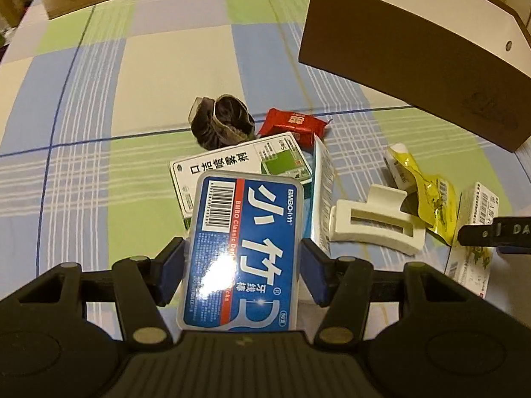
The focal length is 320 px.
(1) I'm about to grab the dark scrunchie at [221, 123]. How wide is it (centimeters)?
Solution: Approximately 5.8cm.
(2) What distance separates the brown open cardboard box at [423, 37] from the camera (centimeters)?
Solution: The brown open cardboard box at [423, 37] sits about 27.8cm away.
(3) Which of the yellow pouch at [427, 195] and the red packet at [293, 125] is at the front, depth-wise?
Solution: It's the yellow pouch.
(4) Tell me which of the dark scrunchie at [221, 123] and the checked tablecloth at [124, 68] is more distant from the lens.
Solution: The checked tablecloth.
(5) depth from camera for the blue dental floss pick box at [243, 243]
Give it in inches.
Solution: It's about 5.4in away.
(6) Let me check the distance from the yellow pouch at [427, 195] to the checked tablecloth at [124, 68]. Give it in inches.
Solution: About 14.2in apart.
